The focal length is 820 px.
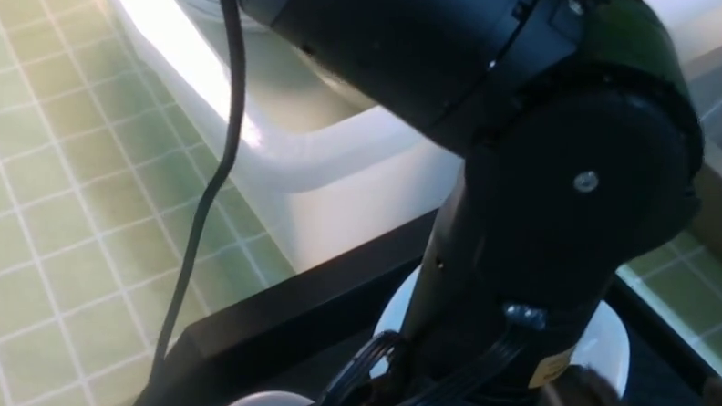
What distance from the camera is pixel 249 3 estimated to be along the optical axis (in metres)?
0.222

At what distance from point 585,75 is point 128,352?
347 millimetres

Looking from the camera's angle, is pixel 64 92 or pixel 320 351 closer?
pixel 320 351

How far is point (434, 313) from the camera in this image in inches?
10.75

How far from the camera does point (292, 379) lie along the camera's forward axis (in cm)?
46.2

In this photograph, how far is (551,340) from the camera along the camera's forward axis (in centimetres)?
27.3

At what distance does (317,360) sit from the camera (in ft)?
1.537

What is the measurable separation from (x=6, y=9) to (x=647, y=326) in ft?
1.887

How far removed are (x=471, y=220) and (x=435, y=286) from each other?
0.035 meters

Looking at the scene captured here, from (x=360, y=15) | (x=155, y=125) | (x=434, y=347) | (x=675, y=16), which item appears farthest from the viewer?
(x=155, y=125)

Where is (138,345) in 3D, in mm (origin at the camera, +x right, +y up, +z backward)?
(-131, -84, -483)

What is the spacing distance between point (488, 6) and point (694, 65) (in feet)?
1.026

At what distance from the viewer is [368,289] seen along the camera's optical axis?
466 millimetres

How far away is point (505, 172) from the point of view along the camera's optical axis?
0.230 metres

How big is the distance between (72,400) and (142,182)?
16.7 cm

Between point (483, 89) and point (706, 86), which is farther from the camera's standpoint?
point (706, 86)

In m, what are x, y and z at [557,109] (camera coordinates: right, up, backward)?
(0.051, 0.024, -0.218)

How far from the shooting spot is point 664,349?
0.459 metres

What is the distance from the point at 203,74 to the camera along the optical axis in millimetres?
423

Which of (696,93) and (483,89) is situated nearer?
(483,89)

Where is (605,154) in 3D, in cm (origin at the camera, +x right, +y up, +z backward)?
(6.6, 1.3, -22.5)

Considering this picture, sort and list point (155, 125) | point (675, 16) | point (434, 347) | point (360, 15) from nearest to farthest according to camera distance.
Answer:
point (360, 15), point (434, 347), point (675, 16), point (155, 125)

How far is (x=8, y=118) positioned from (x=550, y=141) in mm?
510
